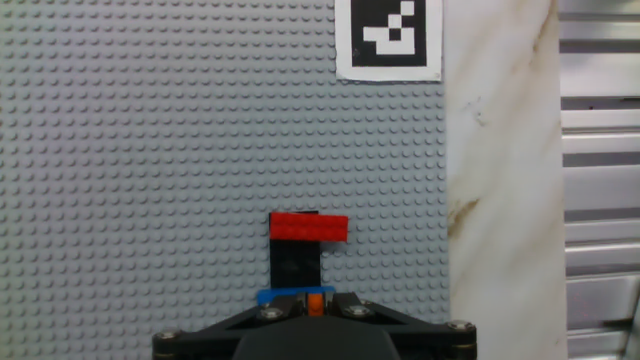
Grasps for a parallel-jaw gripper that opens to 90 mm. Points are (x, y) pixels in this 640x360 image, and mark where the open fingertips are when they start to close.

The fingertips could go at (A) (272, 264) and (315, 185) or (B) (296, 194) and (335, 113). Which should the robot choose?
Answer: A

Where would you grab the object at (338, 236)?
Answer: [[305, 255], [309, 195]]

